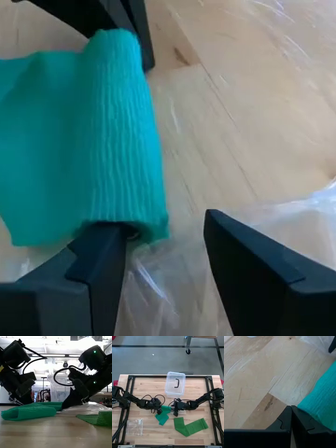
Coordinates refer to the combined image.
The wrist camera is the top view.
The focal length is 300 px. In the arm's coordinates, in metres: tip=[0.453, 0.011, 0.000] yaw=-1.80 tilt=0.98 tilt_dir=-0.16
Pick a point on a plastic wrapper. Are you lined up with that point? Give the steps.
Plastic wrapper: at (321, 232)
Where the gripper would land, going straight down: (168, 220)
Offset right in the image ≈ 0.055 m
Offset up in the image ≈ -0.003 m
Image right, in the arm's axes = (cos(yaw), sin(yaw)) = (cos(-1.80), sin(-1.80)) = (-0.227, -0.974)
Image up, in the arm's axes = (-sin(yaw), cos(yaw)) = (0.974, -0.227)
Move = offset right × image right + offset up × image up = 0.055 × (-0.227, -0.974) + (-0.003) × (0.974, -0.227) = (-0.015, -0.053) m
Target = tip + move = (0.453, 0.011) + (-0.015, -0.053) = (0.438, -0.042) m
Distance to move = √((-0.015)² + (-0.053)²) = 0.055 m
Lined up (within 0.02 m)? 0.055 ≥ 0.02, so no
